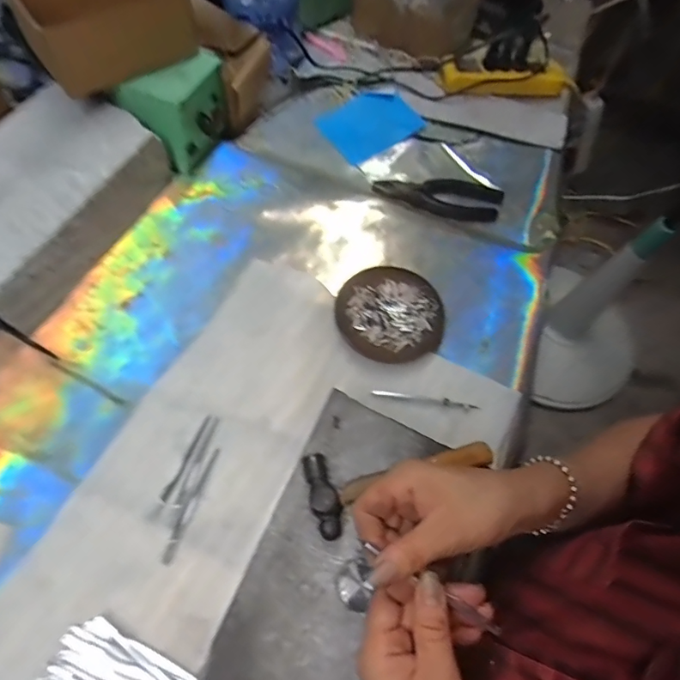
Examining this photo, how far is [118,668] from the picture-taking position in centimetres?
37.7

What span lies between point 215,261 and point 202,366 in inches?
5.12

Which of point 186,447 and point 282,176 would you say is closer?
point 186,447

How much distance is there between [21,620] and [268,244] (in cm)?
41.6

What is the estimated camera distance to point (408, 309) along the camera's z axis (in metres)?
0.531

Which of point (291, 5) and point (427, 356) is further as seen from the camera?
point (291, 5)

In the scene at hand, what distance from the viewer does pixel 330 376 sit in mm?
499

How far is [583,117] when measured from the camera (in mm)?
1159

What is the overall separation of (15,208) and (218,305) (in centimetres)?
21.1

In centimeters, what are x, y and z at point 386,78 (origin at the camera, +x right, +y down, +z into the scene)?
(6.9, -38.5, 71.7)

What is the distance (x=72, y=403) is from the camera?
1.559ft

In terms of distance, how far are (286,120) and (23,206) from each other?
0.358 m

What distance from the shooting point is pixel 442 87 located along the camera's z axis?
72.3 centimetres

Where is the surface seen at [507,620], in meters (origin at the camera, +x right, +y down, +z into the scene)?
(0.120, 0.200, 0.347)

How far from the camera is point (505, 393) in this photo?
49.7 cm

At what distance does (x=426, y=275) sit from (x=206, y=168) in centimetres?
30.8

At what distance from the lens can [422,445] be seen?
0.420 metres

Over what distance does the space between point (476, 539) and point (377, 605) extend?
0.073 m

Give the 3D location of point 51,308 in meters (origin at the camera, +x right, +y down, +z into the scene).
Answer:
(-0.299, -0.033, 0.505)

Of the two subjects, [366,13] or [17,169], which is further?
[366,13]

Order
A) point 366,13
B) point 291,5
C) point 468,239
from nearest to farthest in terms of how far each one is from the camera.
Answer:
1. point 468,239
2. point 291,5
3. point 366,13

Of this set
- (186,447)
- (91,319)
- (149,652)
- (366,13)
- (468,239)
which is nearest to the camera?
(149,652)

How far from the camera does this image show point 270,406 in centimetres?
48.6
